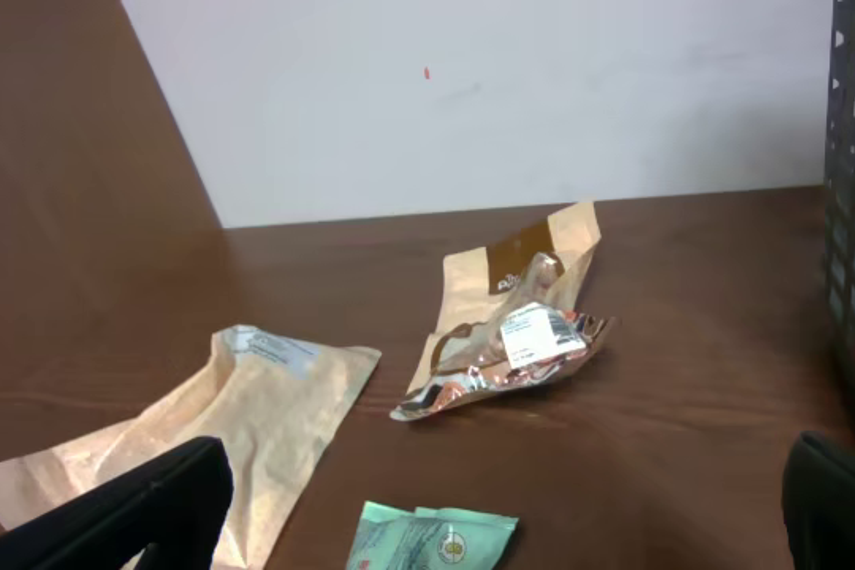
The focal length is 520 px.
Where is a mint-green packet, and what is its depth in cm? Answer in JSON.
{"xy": [429, 539], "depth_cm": 23.3}
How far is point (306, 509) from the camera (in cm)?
30.5
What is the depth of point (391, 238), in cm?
61.9
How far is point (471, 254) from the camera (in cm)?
50.8
